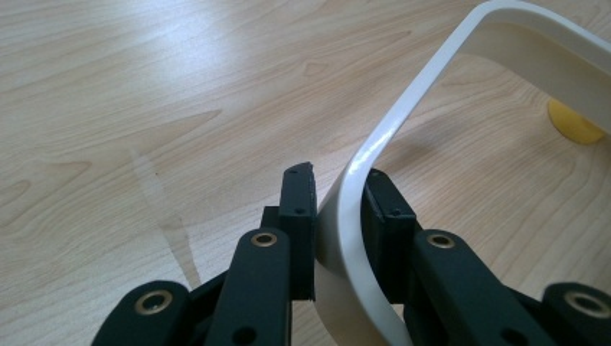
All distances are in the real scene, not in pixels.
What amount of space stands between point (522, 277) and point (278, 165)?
5.56 inches

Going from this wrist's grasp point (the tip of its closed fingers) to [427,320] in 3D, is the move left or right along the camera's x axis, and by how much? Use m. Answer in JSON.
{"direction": "right", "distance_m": 0.017}

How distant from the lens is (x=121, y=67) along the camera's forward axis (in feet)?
0.622

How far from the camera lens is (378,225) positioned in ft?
0.258

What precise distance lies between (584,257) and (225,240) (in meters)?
0.197

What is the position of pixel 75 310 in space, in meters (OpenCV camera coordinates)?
(-0.091, 0.055, 0.123)

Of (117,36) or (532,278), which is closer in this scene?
(532,278)

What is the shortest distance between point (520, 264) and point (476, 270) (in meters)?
0.136

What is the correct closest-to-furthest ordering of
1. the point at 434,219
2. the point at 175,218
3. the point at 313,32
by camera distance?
the point at 175,218 → the point at 434,219 → the point at 313,32

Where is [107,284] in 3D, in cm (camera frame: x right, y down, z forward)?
(-8.3, 4.7, 12.9)

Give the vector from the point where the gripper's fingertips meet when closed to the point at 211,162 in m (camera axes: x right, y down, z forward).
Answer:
(-0.060, -0.013, 0.053)

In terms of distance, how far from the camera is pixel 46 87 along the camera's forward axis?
17.4 centimetres

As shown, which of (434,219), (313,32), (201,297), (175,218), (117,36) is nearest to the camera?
(201,297)

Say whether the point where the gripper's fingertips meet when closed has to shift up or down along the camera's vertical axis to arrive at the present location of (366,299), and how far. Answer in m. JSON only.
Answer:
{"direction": "down", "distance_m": 0.022}

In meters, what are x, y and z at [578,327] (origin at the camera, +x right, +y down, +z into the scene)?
(0.044, 0.025, 0.050)

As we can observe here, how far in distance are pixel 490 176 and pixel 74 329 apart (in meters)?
0.224

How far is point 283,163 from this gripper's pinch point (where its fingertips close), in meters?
0.065

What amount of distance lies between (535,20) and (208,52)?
0.188m

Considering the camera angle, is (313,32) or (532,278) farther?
(313,32)

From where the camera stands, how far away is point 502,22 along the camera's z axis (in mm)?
163

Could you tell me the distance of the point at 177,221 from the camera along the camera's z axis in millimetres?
148

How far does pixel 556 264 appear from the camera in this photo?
0.554 ft

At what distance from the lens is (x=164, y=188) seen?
15.5 cm

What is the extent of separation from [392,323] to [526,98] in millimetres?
242

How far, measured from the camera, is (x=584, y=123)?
21.3 centimetres

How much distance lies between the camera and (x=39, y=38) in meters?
0.191

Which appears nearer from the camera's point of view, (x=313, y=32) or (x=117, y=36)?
(x=117, y=36)
